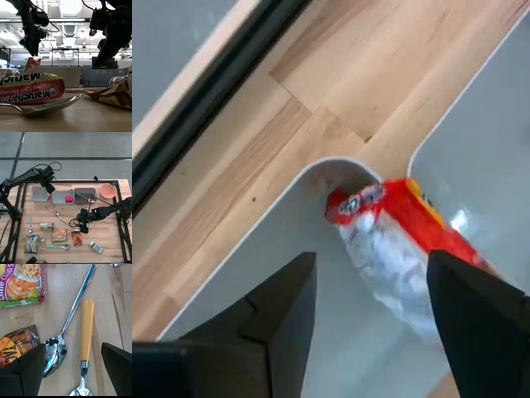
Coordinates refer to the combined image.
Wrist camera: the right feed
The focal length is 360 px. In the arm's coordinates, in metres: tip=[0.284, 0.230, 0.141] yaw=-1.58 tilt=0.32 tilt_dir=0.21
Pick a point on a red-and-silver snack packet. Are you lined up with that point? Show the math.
Red-and-silver snack packet: pixel (395, 238)
Where the gripper would land: (372, 249)
Error right in the image ≈ 0.009 m
Error up in the image ≈ 0.005 m
Image right, in the arm's axes = (cos(yaw), sin(yaw)) = (cos(-1.58), sin(-1.58)) = (-0.009, -1.000)
Image up, in the arm's axes = (-sin(yaw), cos(yaw)) = (1.000, -0.009)
Move = error right × image right + error up × image up = 0.009 × (-0.009, -1.000) + 0.005 × (1.000, -0.009) = (0.005, -0.009) m
New position = tip + move = (0.284, 0.230) + (0.005, -0.009) = (0.289, 0.221) m
Length of the move = √(0.005² + (-0.009)²) = 0.010 m
Lined up (within 0.02 m)? 0.010 < 0.02, so yes
